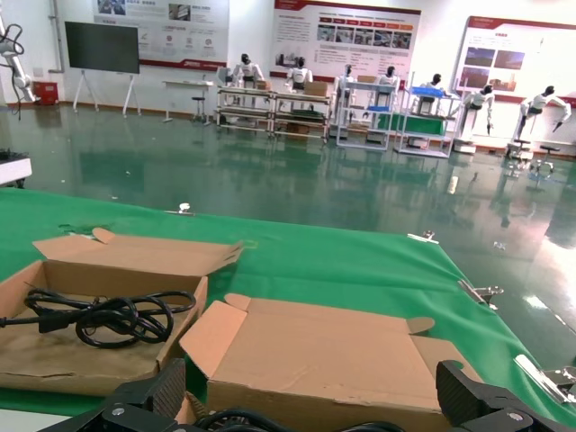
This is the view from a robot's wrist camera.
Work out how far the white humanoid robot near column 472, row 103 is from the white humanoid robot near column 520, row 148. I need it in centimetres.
125.1
